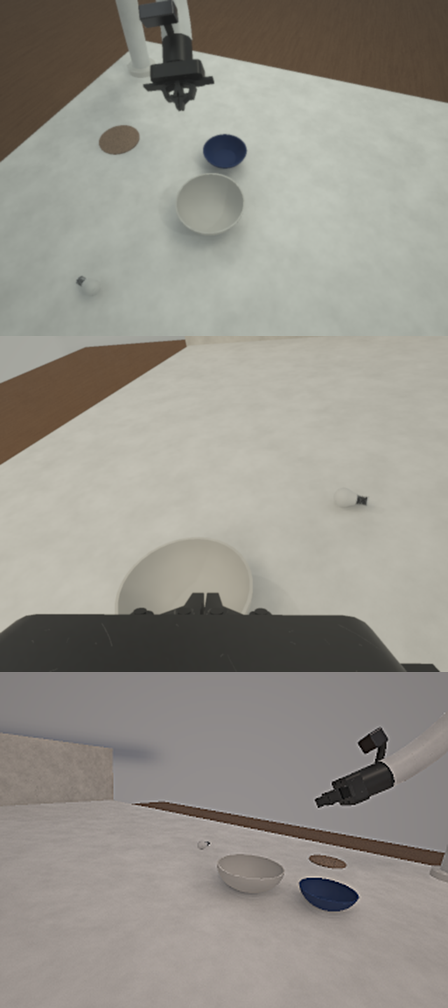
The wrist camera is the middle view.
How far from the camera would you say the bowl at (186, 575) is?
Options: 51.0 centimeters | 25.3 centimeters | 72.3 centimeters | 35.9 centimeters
35.9 centimeters
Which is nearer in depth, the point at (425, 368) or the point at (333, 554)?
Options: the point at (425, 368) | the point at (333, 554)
the point at (333, 554)
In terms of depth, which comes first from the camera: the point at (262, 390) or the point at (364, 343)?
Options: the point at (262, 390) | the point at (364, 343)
the point at (262, 390)
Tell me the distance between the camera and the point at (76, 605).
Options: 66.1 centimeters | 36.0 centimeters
36.0 centimeters
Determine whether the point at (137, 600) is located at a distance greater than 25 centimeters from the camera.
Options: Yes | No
Yes
